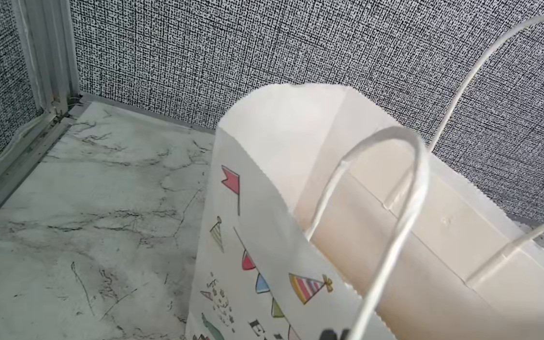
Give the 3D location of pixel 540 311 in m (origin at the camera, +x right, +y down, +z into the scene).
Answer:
(0.150, 0.074, 0.160)

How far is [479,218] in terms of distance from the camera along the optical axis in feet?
0.55

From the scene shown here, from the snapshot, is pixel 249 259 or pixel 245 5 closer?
pixel 249 259

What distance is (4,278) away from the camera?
341mm

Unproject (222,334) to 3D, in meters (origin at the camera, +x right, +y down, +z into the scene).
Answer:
(-0.033, 0.110, 0.246)

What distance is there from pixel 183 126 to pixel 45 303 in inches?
10.72

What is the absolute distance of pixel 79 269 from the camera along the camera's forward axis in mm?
359

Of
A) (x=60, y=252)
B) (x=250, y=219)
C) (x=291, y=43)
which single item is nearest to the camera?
(x=250, y=219)

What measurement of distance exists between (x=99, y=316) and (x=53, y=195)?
0.15 meters

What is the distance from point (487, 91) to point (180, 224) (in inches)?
19.05

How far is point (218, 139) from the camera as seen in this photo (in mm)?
154

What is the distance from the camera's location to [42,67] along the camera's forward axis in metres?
0.46

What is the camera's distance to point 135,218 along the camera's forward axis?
40.7 centimetres

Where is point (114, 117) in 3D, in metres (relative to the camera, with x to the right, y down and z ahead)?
(-0.221, -0.072, 0.509)

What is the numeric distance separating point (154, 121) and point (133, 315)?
271 mm

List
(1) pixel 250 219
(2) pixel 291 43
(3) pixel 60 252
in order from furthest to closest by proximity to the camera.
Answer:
(2) pixel 291 43 → (3) pixel 60 252 → (1) pixel 250 219

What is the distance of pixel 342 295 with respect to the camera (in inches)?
4.52

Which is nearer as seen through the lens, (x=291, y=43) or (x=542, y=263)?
(x=542, y=263)

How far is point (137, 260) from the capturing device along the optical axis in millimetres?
376

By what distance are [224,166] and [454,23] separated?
0.42m

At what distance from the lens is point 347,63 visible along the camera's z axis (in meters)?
0.46

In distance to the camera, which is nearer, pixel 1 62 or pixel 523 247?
pixel 523 247

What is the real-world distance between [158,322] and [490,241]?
1.002ft
